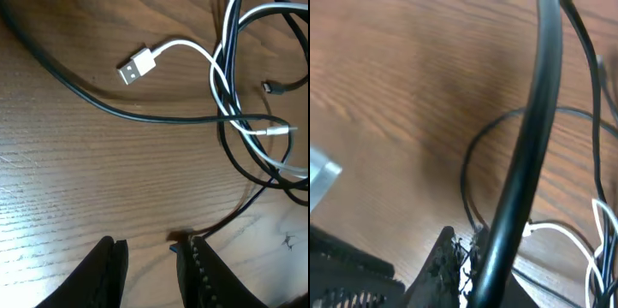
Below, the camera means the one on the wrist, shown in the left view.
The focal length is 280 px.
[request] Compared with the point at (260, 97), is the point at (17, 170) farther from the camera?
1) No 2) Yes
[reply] 1
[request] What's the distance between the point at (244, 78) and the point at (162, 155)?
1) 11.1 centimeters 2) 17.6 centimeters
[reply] 1
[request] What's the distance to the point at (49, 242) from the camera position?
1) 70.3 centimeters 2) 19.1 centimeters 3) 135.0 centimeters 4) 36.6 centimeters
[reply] 2
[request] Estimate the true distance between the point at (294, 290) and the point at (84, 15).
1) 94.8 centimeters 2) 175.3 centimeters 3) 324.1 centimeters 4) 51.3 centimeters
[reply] 4
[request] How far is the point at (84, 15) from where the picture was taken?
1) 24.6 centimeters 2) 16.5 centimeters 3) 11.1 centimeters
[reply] 2
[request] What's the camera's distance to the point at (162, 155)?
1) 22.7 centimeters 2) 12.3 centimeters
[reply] 1
